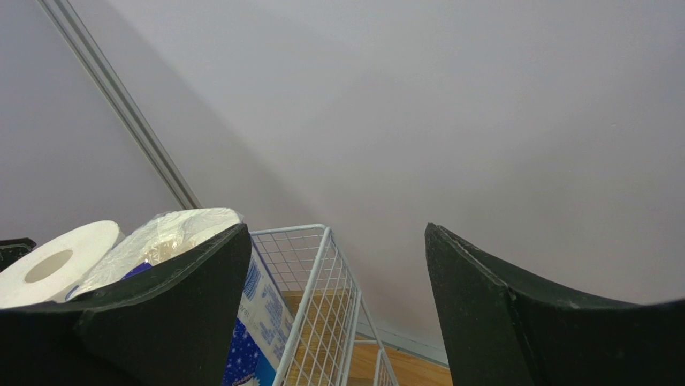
Query: Less than 0.4 m between the lens and pixel column 555, row 118? Reply YES or NO.
Result: YES.
Query: Find the distance between pixel column 431, row 203 and the camera. Round it.
Result: 0.45 m.
Query: Relative to the camera, is pixel column 118, row 361 nearer than pixel column 112, row 224? Reply YES or NO.
Result: YES.
Query: what is distance of pixel column 168, row 349 to the camera
Round it.
Result: 0.08 m.
Query: Report the depth value at pixel column 326, row 153. Round it.
Result: 0.49 m.
